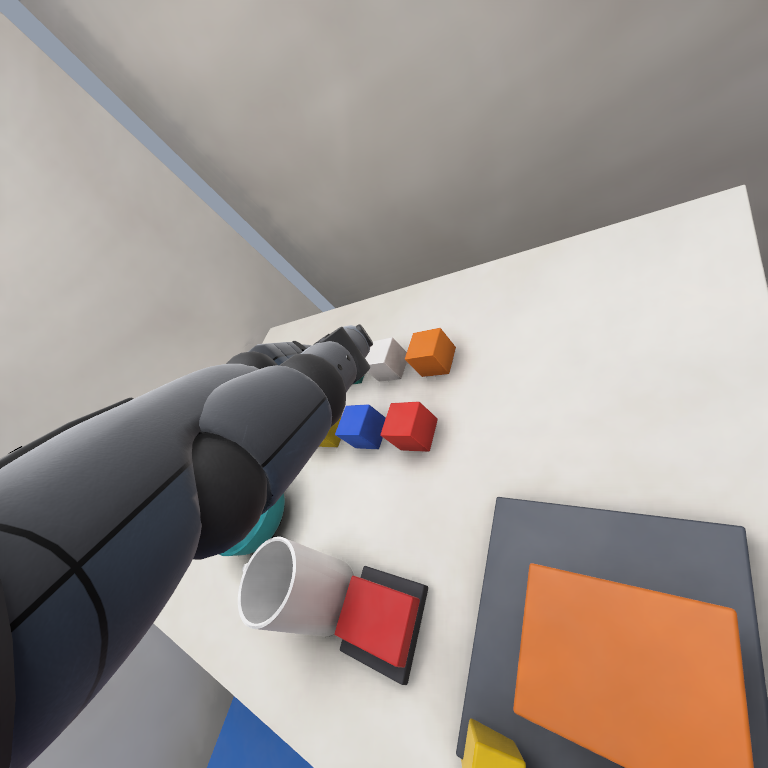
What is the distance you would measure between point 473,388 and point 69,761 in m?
0.930

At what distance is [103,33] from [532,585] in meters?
1.129

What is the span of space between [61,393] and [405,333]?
0.624m

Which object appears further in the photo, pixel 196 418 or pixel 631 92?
pixel 631 92

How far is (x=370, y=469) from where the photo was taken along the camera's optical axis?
1.618ft

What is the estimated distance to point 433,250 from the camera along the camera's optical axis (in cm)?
94.9

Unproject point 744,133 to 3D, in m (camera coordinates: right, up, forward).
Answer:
(0.550, 0.382, 0.578)

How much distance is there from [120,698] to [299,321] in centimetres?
80.7

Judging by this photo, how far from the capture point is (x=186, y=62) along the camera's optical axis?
2.389 feet

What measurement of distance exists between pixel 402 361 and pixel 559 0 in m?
0.533

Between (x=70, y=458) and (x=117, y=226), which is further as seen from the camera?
(x=117, y=226)

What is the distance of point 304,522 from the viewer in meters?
0.514

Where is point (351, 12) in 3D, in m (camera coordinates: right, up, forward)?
(-0.051, 0.578, 0.590)

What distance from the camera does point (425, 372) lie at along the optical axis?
0.512 m

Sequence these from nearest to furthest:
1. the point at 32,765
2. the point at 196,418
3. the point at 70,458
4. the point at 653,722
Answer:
the point at 70,458, the point at 196,418, the point at 653,722, the point at 32,765

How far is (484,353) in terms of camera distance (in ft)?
1.582

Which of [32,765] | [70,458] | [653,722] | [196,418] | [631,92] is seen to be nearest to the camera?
[70,458]

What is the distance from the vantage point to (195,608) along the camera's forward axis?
554 mm

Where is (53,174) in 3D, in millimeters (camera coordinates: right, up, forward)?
(-605, 383, 693)

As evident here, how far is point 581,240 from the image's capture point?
48.6cm

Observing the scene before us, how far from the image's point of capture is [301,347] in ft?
0.524

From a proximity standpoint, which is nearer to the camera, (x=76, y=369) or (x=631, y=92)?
(x=631, y=92)

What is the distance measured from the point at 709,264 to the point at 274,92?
2.552ft
